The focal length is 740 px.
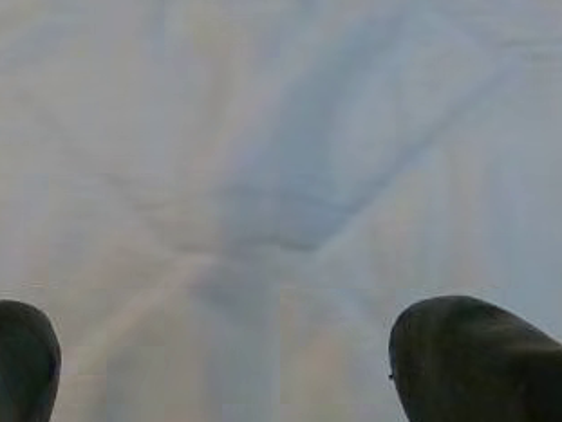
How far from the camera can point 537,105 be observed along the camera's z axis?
0.672 ft

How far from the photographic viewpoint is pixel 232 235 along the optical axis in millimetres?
178

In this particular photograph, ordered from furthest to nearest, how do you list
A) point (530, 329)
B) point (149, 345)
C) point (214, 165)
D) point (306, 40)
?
point (306, 40), point (214, 165), point (149, 345), point (530, 329)

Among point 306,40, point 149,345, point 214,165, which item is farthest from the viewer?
point 306,40

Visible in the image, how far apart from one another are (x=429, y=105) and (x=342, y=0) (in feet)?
0.168

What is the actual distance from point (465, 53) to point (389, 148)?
43 mm

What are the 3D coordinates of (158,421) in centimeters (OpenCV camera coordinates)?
(-2.6, 4.6, 15.6)

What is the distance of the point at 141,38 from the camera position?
0.725 feet

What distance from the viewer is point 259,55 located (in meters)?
0.216

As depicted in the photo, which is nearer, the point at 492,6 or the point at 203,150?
the point at 203,150

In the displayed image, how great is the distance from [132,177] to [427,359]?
4.21 inches

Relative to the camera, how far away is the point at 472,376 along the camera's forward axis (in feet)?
0.283

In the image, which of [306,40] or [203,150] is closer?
[203,150]

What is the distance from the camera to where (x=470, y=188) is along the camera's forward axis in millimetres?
188

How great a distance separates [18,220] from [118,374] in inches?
1.87

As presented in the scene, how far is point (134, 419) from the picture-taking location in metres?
0.155

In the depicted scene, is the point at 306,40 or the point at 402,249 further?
the point at 306,40

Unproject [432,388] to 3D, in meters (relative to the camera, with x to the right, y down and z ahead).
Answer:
(0.019, 0.023, 0.097)

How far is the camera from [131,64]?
0.212 metres

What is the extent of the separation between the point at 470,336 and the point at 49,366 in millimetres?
55

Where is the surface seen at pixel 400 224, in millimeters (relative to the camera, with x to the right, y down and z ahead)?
(28, 4, 183)

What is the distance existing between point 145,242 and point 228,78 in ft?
0.194

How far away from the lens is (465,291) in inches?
6.82
